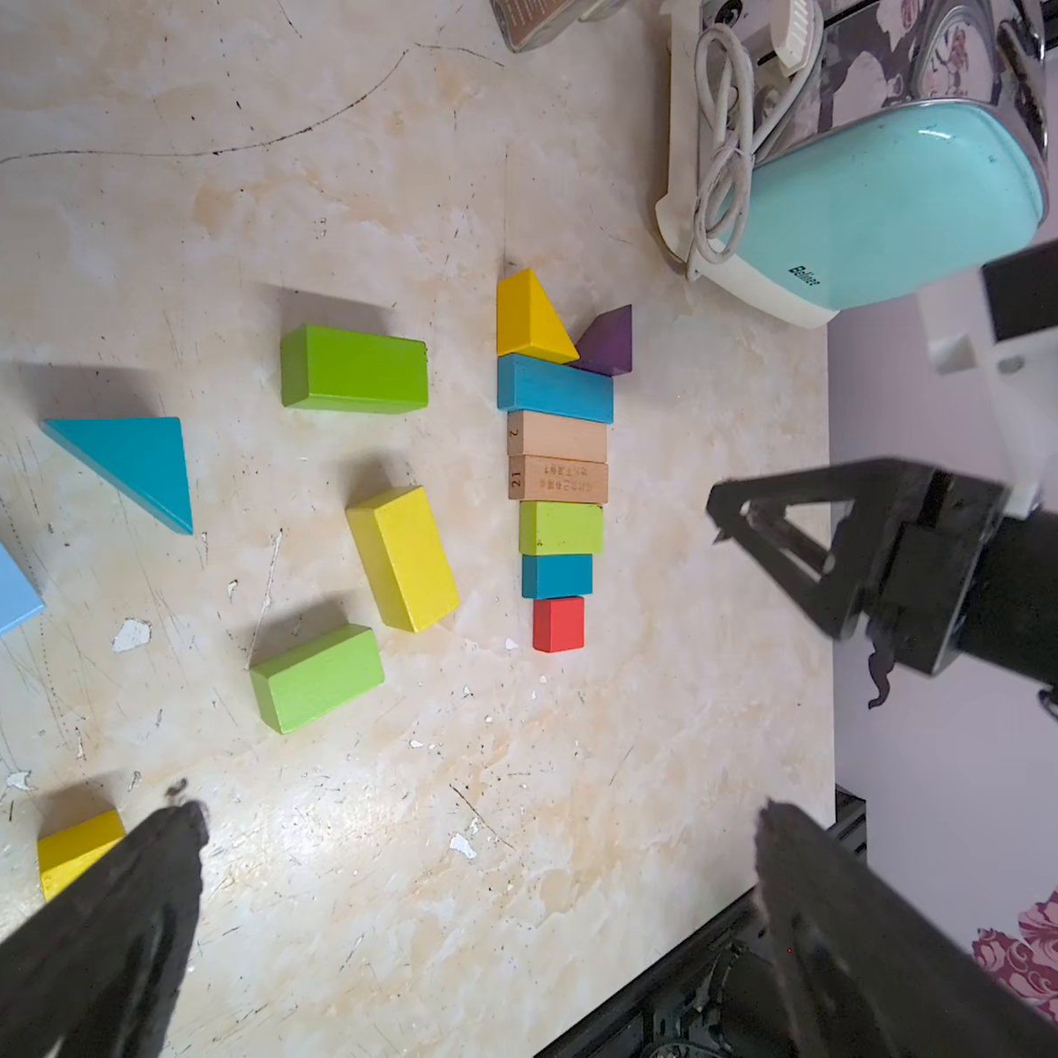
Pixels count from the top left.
1. If a gripper meant to grasp the leftmost of the dark green block @ (341,368) or the red cube @ (559,614) in the image slipped onto the other one, which did it end up grasping?
the red cube
2. Sweeping your eyes across the image from left to right, which do you reach first, the dark green block @ (341,368) or the red cube @ (559,614)?
the dark green block
3. Working up from the photo's lower edge, would the dark green block @ (341,368) be met sooner than the red cube @ (559,614)?
no
4. With a gradient filter shading the upper part of the frame, which of the dark green block @ (341,368) or the red cube @ (559,614) receives heavier shading?
the dark green block
